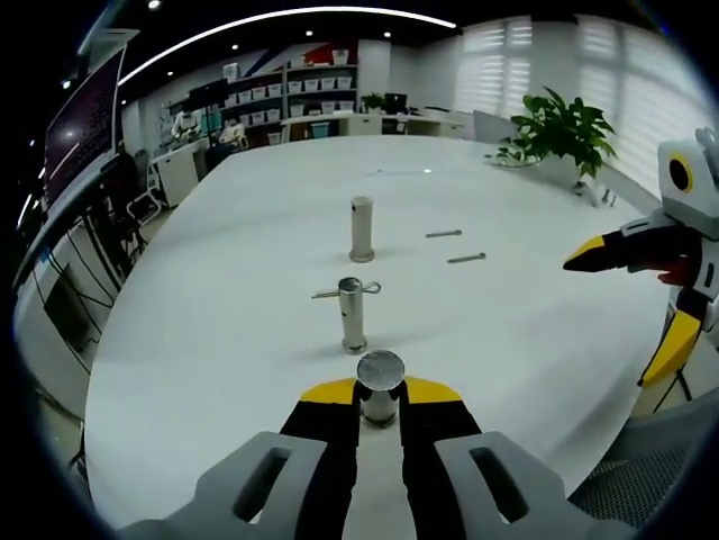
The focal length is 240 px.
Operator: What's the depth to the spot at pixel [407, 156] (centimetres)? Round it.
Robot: 62
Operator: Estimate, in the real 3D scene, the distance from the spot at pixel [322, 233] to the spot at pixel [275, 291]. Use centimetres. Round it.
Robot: 11
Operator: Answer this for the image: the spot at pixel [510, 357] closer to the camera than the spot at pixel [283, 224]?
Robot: yes
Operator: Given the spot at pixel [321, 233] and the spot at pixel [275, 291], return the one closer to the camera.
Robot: spot at pixel [275, 291]
